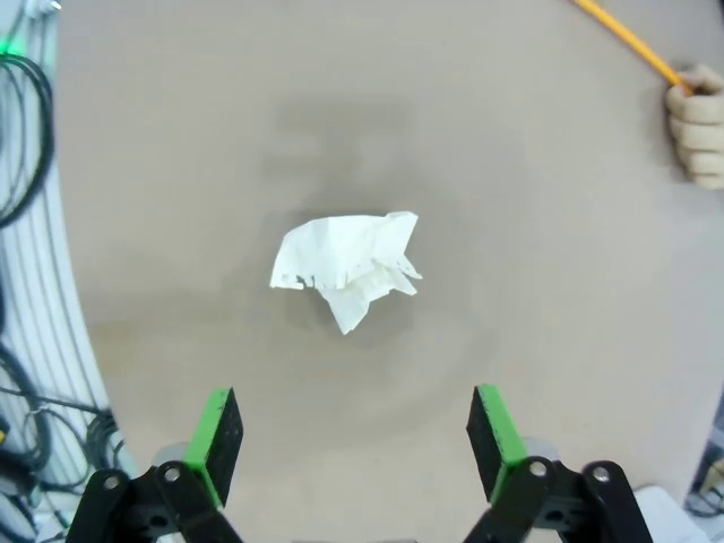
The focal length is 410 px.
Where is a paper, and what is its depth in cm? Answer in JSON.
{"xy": [347, 257], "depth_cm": 21.5}
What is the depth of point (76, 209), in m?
0.232
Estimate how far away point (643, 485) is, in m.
0.338
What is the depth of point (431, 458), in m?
0.298
